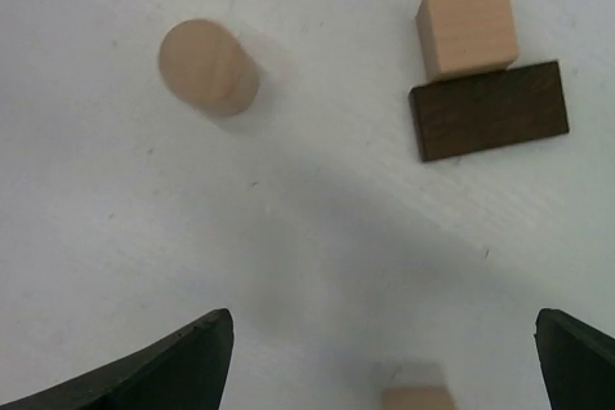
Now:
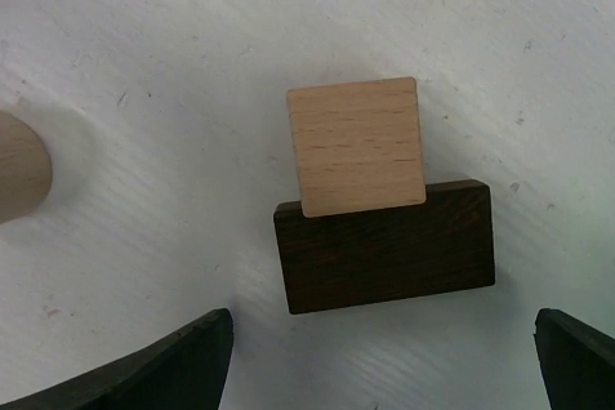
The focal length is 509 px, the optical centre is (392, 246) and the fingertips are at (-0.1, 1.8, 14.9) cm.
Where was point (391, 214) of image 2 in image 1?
[492, 81]
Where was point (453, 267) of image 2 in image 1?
[538, 120]
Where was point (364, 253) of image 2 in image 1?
[474, 112]
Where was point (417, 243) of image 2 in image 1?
[511, 103]
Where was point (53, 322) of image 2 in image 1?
[254, 191]
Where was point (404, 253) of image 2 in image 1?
[502, 111]
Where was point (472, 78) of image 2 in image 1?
out of view
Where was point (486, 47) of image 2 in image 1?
out of view
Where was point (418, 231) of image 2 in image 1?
[512, 94]
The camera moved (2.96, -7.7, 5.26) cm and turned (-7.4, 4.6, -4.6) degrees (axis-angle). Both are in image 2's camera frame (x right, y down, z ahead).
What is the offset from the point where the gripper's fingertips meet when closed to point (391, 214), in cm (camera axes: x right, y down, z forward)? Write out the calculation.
Same point in image 1: (492, 81)
Lens distortion: small
With the camera's turn undone = (492, 81) rotated by (7.4, -4.6, 4.6) degrees = (470, 15)
Disparity in y = 15 − 214 = -199 px
Pixels from centre = 15 − 246 = -231 px
Depth = (focal length × move down − pixels from centre × move ahead) / disparity = (509 × (-7.7) − (-231) × 5.26) / (-199) = (-3919.3 − (-1215.06)) / (-199) = -2704.24 / (-199) = 13.6 cm
Right of the camera = (x − centre x) × depth / focal length = (391 − 392) × 13.6 / 509 = 0.0 cm
Down from the camera = (y − centre y) × depth / focal length = (214 − 246) × 13.6 / 509 = -0.9 cm
Offset = (right, down, depth) − fingertips = (0.0, -0.9, 13.6) − (-0.1, 1.8, 14.9) = (0.1, -2.7, -1.3) cm
Between the fingers? no
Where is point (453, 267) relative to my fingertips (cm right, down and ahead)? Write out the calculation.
Same point in image 1: (538, 120)
Lens distortion: small
With the camera's turn undone = (538, 120) rotated by (7.4, -4.6, 4.6) degrees = (512, 62)
Disparity in y = 62 − 267 = -205 px
Pixels from centre = 62 − 246 = -184 px
Depth = (focal length × move down − pixels from centre × move ahead) / disparity = (509 × (-7.7) − (-184) × 5.26) / (-205) = (-3919.3 − (-967.84)) / (-205) = -2951.46 / (-205) = 14.4 cm
Right of the camera = (x − centre x) × depth / focal length = (453 − 392) × 14.4 / 509 = 1.7 cm
Down from the camera = (y − centre y) × depth / focal length = (267 − 246) × 14.4 / 509 = 0.6 cm
Offset = (right, down, depth) − fingertips = (1.7, 0.6, 14.4) − (-0.1, 1.8, 14.9) = (1.8, -1.2, -0.5) cm
Between the fingers? maybe
